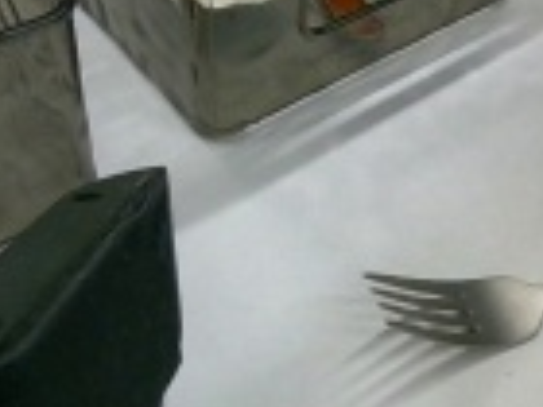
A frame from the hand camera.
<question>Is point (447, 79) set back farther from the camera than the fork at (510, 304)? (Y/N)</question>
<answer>Y</answer>
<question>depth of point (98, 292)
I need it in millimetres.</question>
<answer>83 millimetres</answer>
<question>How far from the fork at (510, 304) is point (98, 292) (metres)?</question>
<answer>0.192 metres</answer>
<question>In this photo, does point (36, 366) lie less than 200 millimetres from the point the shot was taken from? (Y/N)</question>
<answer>Y</answer>
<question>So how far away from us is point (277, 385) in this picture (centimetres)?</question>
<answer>23.5 centimetres</answer>
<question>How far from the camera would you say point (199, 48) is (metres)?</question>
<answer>0.254 metres</answer>
